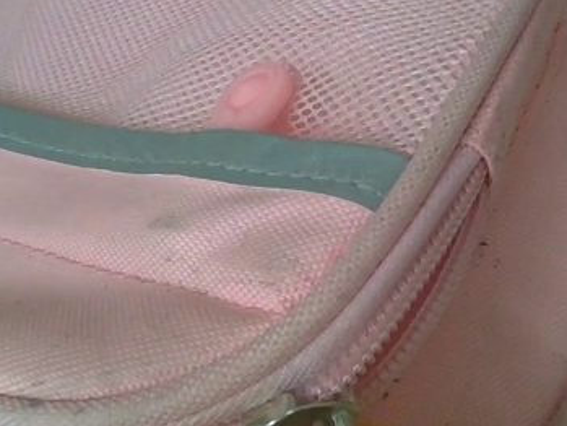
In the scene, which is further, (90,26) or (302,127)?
(90,26)

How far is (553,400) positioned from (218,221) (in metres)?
0.061

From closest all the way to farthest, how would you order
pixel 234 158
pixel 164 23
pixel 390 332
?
pixel 390 332, pixel 234 158, pixel 164 23

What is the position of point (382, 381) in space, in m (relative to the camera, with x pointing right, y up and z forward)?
(0.014, -0.024, 0.091)

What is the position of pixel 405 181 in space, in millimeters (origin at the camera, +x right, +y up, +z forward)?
(18, 5, 95)

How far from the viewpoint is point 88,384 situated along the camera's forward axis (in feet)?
0.304

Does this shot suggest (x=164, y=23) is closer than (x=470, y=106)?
No

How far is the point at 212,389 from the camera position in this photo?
85 millimetres

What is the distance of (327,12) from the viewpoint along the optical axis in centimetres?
12.8

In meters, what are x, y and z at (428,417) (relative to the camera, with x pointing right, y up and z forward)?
(0.023, -0.032, 0.099)

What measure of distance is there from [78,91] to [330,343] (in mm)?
93

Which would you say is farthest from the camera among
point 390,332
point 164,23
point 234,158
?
point 164,23

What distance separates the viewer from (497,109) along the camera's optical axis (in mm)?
104

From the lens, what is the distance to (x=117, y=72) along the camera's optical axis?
0.476ft

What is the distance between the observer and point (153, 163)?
0.121 meters

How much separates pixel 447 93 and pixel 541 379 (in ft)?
0.160

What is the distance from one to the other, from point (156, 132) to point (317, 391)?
6.5 centimetres

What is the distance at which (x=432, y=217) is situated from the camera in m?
0.093

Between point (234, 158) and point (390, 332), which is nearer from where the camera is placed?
point (390, 332)

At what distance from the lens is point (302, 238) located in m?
0.097

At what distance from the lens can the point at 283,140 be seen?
0.111m

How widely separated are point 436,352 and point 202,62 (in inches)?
2.94
